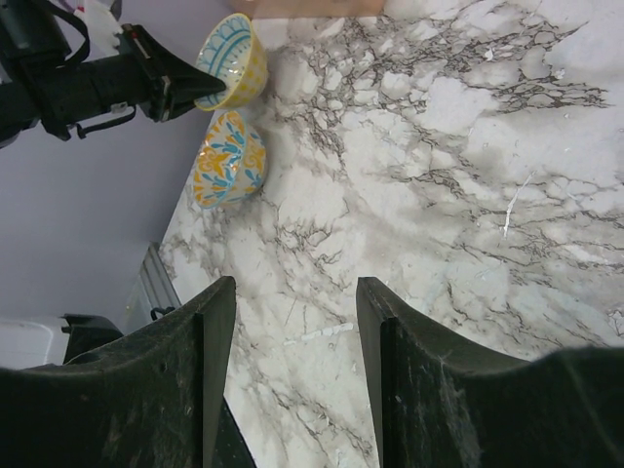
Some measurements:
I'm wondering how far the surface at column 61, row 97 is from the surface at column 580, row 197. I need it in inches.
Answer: My estimate is 18.1 inches.
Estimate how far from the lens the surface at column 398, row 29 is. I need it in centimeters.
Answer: Approximately 34.5 centimeters.
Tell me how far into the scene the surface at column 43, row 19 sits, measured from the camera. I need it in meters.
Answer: The camera is 0.376 meters from the surface at column 43, row 19.
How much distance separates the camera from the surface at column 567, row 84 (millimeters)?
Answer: Looks like 224 millimeters.
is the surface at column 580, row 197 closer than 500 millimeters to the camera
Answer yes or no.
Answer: Yes
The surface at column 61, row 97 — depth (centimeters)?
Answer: Roughly 39.0 centimeters.
